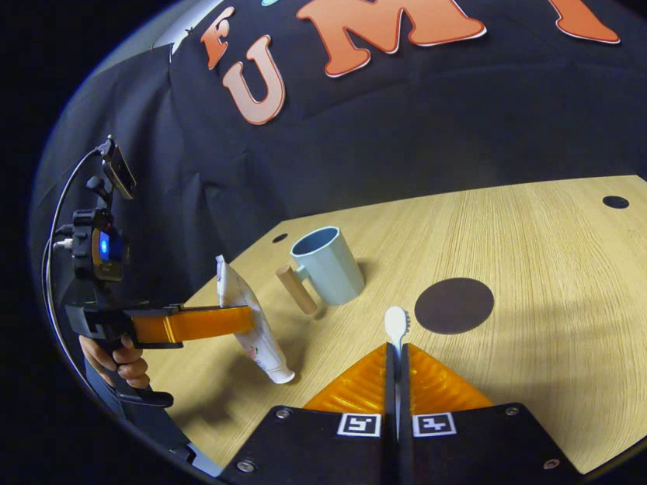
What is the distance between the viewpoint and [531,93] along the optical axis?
23.9 cm

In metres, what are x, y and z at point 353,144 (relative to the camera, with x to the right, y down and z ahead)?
(0.060, -0.261, 0.543)

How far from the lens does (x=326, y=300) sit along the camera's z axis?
0.321m

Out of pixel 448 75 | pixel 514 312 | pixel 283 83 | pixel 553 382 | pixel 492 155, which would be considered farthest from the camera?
pixel 283 83

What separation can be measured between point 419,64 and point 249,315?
0.514 m

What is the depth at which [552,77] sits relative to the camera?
18.8 cm

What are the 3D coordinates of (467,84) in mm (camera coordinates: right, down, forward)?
(231, -331, 303)

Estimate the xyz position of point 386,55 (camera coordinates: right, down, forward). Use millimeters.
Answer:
(84, -411, 341)

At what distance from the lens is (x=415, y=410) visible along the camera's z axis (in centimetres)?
7.1

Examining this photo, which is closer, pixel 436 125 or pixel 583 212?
pixel 583 212

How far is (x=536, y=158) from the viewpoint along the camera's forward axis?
32.1 centimetres

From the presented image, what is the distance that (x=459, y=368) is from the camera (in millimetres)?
154

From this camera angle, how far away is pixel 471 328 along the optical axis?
7.13 inches

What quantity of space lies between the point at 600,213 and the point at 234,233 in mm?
1019

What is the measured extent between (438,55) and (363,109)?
0.211 m

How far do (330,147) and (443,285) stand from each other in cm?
48.0

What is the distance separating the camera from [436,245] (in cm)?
33.6

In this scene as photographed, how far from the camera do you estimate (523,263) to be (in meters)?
0.212

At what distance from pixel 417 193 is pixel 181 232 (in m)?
0.866

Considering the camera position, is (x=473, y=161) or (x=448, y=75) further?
(x=473, y=161)

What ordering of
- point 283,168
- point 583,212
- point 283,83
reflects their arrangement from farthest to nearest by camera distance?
point 283,168 > point 283,83 > point 583,212

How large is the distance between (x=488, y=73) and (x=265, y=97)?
55.7 centimetres

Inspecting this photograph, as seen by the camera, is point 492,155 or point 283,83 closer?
point 492,155
